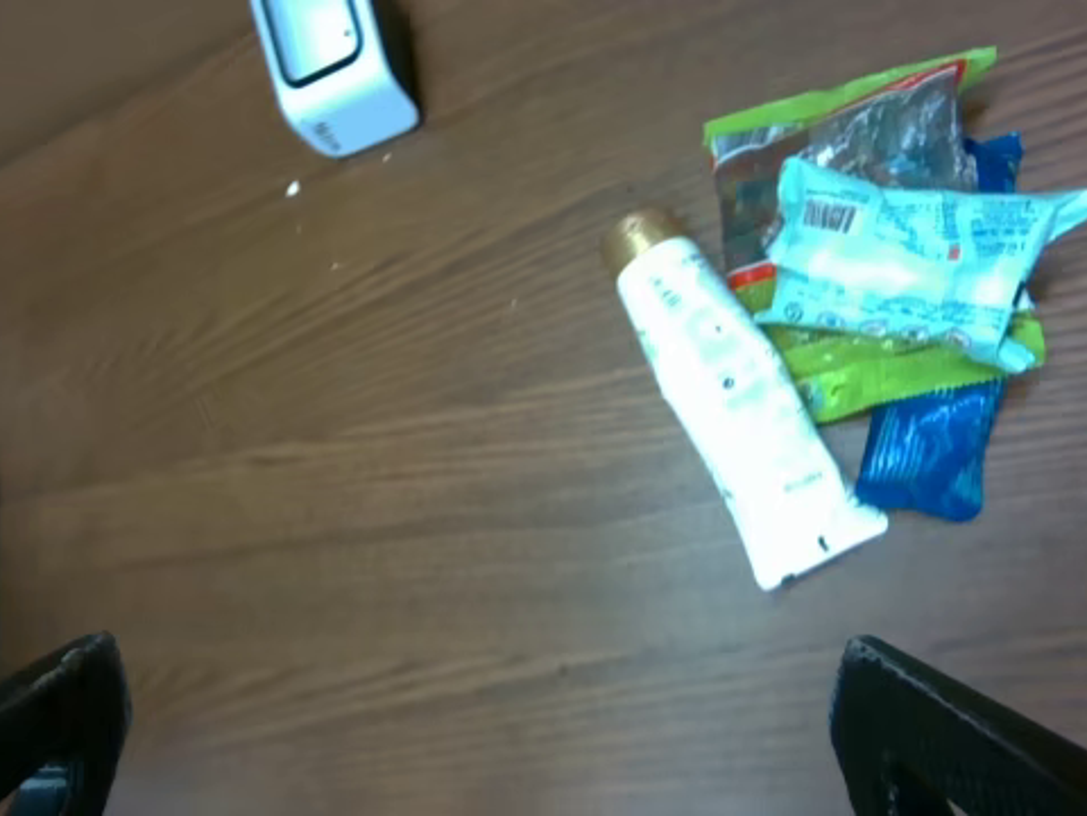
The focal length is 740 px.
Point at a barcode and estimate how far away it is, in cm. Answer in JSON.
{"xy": [832, 216], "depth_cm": 34.1}
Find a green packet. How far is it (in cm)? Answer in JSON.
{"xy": [857, 372], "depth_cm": 36.8}
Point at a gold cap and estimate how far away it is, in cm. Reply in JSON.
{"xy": [646, 227], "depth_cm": 40.9}
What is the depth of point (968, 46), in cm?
38.8
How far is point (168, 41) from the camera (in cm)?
67.7
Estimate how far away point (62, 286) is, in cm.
72.9
